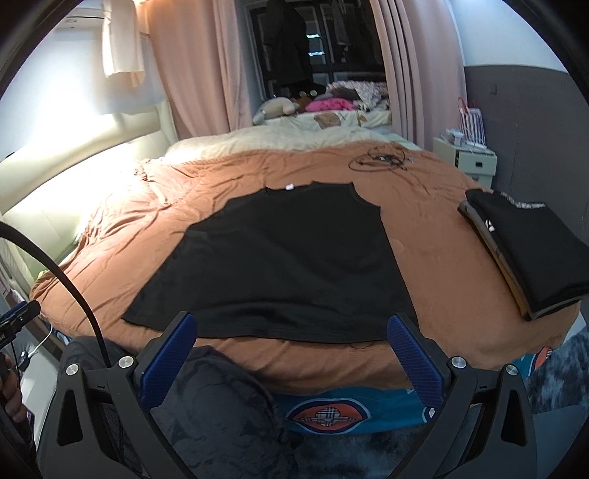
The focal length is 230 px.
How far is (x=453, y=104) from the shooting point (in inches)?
46.47

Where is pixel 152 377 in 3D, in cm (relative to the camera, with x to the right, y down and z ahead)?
(-4.9, 4.5, 6.2)

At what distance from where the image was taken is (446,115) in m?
1.250

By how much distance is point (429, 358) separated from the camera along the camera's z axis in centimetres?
6.8

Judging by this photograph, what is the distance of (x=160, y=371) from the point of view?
68mm

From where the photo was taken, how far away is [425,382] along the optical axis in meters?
0.065

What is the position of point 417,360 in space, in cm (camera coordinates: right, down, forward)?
(5.1, 4.4, 7.4)

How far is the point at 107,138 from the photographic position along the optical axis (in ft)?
2.878

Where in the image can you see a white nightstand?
(468, 158)

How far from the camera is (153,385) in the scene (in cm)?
6.1

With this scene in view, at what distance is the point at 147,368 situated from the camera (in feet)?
0.206
